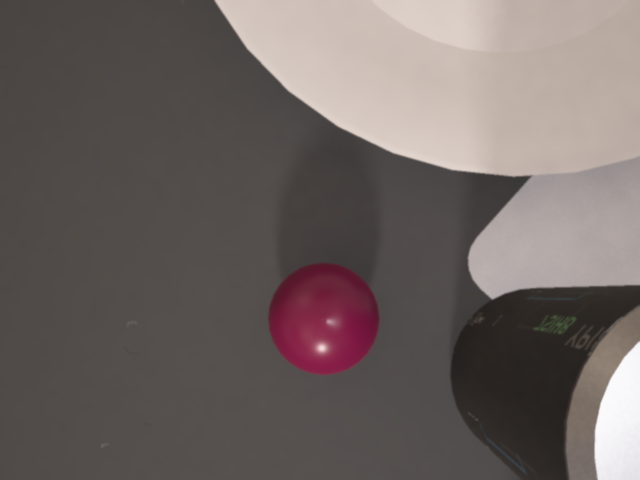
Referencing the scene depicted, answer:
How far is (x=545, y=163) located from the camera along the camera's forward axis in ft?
0.738

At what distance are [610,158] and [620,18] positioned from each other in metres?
0.066

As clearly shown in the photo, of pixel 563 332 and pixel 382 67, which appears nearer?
pixel 563 332

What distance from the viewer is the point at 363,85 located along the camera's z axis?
235mm

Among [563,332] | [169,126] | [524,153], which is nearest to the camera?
[563,332]

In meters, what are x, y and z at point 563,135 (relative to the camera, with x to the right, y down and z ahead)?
(0.090, -0.039, 0.231)

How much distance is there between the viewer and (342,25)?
0.245 metres

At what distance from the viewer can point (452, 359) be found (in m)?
0.237

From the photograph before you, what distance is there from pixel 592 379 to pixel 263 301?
143 mm

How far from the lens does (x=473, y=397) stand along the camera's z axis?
0.202m

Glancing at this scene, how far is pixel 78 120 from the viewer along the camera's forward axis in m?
0.252

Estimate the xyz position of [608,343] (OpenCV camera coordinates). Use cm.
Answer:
(5.8, 2.1, 12.6)

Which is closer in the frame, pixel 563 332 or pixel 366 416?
pixel 563 332

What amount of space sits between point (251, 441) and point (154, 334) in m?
0.056

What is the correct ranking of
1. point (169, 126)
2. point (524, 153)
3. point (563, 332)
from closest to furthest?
point (563, 332) < point (524, 153) < point (169, 126)

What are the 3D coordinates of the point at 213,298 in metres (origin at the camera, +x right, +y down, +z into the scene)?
(-0.042, 0.023, 0.246)

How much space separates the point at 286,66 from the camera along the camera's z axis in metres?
0.230

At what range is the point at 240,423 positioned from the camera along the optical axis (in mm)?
241

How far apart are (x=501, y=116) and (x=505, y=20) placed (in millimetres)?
44

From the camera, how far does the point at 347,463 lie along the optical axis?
240 mm

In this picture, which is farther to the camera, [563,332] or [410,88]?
[410,88]

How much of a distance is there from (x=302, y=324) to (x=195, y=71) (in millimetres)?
116

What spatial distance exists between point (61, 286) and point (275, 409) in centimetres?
9.7
